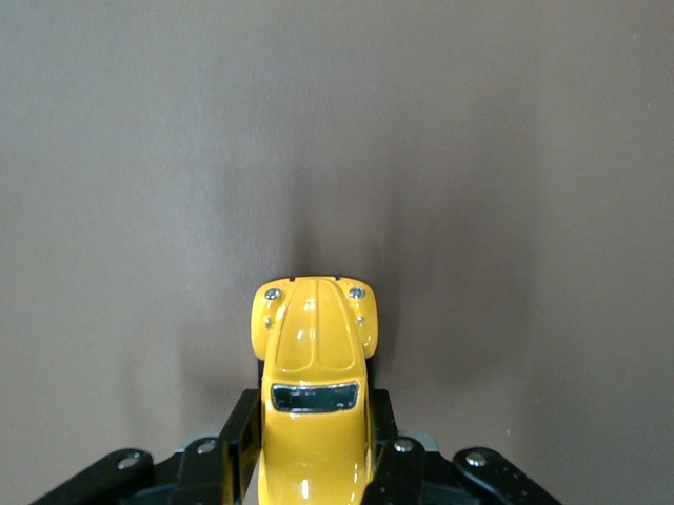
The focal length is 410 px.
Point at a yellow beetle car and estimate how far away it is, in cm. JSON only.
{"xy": [314, 336], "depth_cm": 14.0}
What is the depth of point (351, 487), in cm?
13.5
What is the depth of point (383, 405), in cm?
14.5
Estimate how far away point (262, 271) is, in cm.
16.5
